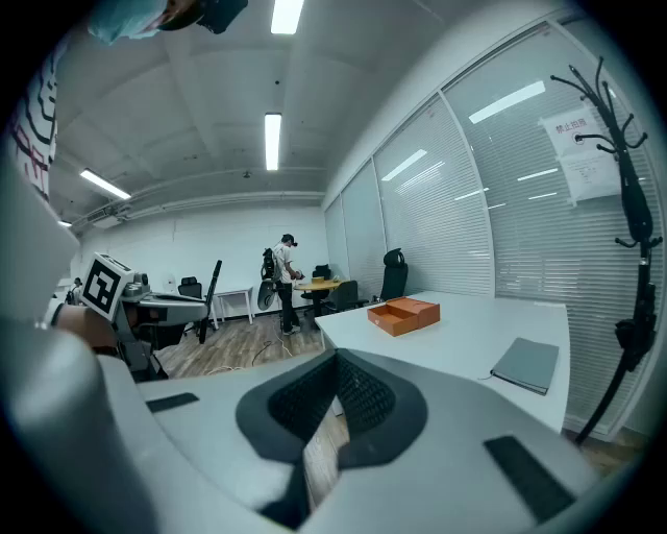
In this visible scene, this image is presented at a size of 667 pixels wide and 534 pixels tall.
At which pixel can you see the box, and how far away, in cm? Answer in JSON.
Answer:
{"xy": [405, 312], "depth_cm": 68.6}

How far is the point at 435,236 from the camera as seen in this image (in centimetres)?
116.9

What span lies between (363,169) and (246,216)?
2.951 meters

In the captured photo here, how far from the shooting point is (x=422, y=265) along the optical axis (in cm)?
133.1

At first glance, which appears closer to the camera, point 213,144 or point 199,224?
point 213,144

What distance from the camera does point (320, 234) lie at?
3.899 m

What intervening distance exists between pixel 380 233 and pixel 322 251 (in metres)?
2.257

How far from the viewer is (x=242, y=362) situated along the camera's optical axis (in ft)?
5.455

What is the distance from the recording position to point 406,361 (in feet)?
1.353

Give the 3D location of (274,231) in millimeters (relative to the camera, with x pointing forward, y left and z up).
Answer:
(3634, 1506, 960)

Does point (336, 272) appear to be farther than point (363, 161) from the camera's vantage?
Yes

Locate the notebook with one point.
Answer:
(527,363)

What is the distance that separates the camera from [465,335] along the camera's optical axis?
18.34 inches

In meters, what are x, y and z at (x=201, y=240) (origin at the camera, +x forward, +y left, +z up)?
(3.127, 3.290, 0.733)

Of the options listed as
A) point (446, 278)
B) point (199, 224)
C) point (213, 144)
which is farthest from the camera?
point (199, 224)

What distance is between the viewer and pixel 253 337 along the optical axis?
241.4 centimetres

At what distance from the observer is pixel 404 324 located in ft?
1.930

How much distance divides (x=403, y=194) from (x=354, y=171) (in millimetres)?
1105

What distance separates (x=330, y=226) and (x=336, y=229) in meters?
0.338
